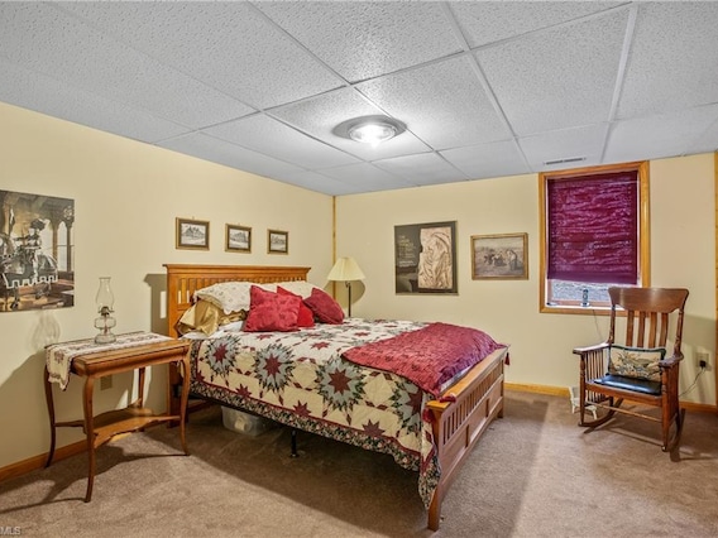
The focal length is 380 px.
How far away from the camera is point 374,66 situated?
6.39 ft

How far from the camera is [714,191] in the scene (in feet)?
10.7

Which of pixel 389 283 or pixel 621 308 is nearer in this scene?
pixel 621 308

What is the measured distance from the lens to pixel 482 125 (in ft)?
8.97

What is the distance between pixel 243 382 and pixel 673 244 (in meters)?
3.92

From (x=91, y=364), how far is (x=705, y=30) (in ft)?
11.5

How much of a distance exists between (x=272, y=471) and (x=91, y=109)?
2.63 meters

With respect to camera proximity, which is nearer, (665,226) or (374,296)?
(665,226)

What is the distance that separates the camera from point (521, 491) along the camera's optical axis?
2208 millimetres

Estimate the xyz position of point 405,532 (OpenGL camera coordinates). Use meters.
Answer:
(0.23, -1.31, -1.90)

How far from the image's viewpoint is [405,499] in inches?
85.4

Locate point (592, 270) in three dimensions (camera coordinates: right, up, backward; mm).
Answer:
(2409, -20, -3881)

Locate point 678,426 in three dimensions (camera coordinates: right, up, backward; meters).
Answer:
(2.50, -1.23, -2.92)

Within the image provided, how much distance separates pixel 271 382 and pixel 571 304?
10.4 ft

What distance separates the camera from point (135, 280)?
125 inches

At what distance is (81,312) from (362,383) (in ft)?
6.98

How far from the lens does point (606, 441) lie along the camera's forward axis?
110 inches

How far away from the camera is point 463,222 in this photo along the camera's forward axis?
443 centimetres

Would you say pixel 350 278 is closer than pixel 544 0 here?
No

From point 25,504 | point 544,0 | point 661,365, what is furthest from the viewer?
point 661,365

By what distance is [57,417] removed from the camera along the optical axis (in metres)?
2.71

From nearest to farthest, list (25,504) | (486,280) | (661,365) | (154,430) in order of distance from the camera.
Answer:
(25,504) → (661,365) → (154,430) → (486,280)

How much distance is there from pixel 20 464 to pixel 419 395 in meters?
2.58
